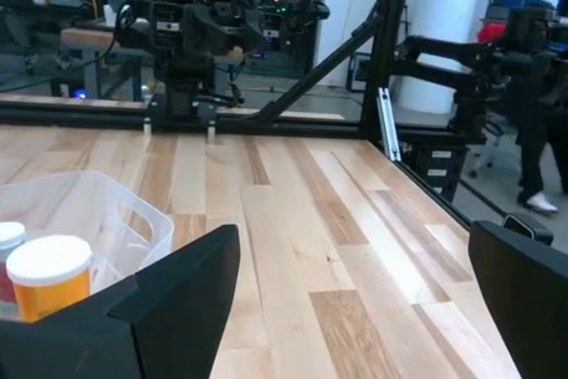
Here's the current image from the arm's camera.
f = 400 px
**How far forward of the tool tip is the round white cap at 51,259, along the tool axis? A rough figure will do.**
Roughly 5in.

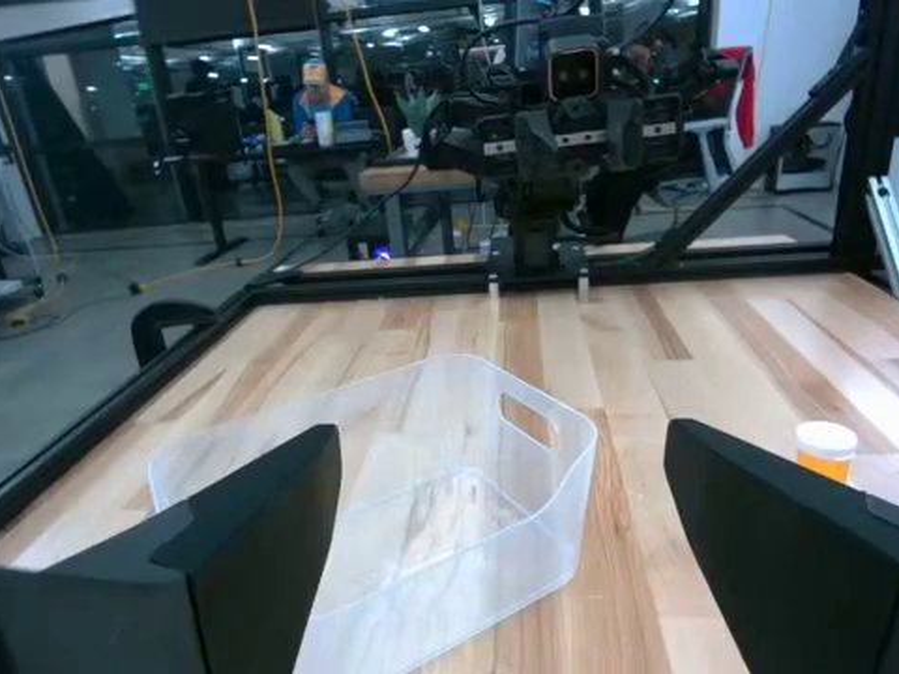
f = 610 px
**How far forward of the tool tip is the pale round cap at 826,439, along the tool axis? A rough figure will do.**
Roughly 6in.

